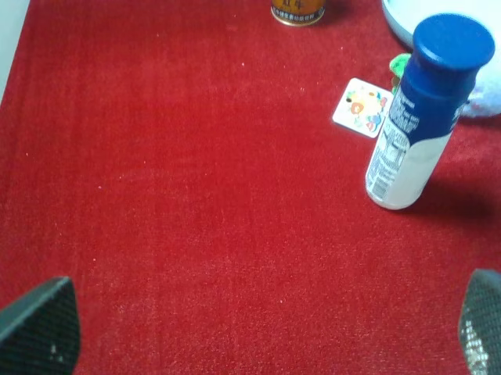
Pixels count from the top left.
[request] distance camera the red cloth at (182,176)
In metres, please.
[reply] Approximately 0.456 metres.
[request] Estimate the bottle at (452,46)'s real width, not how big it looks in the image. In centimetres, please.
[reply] I'd put it at 4.7 centimetres.
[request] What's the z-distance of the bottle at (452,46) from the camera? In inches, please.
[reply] Roughly 11.6 inches.
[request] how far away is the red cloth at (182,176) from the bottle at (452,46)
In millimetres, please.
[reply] About 262 millimetres apart.
